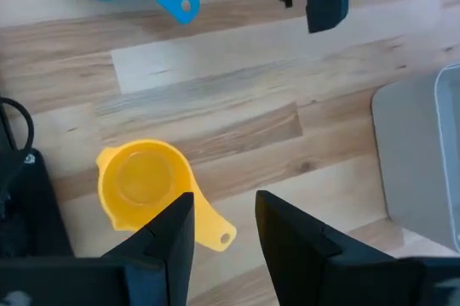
[request] Determine whether the yellow plastic cup is positioned to the right of the gripper in the frame.
[reply] no
[request] Distance from the jaw tips to the yellow plastic cup along the approach axis? Tell me briefly.
[reply] About 6.2 inches, forward only.
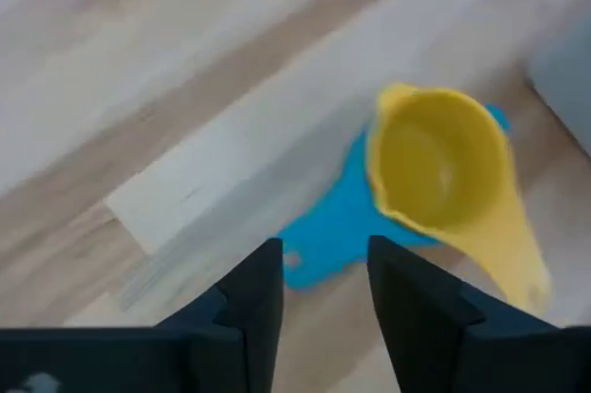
[request] Determine whether the yellow plastic cup is positioned to the right of the gripper in the frame.
[reply] yes
[request] Distance from the jaw tips to the yellow plastic cup along the approach axis? Tell me briefly.
[reply] About 5.5 inches, forward only.
